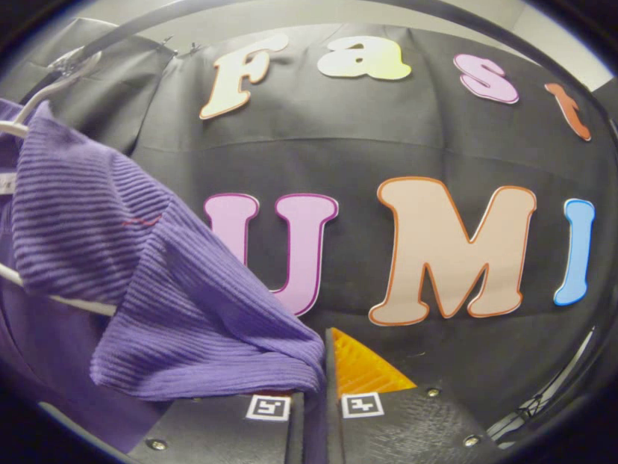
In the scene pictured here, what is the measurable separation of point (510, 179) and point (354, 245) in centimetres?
37.0

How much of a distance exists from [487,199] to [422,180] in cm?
14.9

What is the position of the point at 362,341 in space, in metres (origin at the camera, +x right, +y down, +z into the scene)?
(0.100, 0.234, 0.401)

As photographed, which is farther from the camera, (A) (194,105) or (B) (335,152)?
(A) (194,105)

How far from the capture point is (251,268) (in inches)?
18.68

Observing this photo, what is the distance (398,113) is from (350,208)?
0.257 metres

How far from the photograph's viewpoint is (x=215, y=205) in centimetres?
50.0

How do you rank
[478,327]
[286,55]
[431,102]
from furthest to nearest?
[286,55], [431,102], [478,327]

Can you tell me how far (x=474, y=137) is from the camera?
38.1 cm

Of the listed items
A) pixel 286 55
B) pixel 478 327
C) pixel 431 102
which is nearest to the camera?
pixel 478 327

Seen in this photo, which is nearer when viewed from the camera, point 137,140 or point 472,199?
point 472,199

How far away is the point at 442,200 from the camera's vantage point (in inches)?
14.28

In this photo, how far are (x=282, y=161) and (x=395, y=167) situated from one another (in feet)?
0.730

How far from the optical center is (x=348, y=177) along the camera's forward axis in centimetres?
42.4

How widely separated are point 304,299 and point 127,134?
0.694m

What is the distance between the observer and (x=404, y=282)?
15.34 inches

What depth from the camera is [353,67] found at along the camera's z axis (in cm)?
47.1

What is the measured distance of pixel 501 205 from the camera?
34.6cm

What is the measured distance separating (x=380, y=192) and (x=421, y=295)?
22.2 cm

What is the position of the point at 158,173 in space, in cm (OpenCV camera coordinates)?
(-40.0, -17.5, 52.7)

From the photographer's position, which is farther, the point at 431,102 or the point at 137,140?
the point at 137,140

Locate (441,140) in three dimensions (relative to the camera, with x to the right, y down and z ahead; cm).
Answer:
(26.3, -20.6, 39.1)

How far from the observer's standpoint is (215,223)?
498 mm
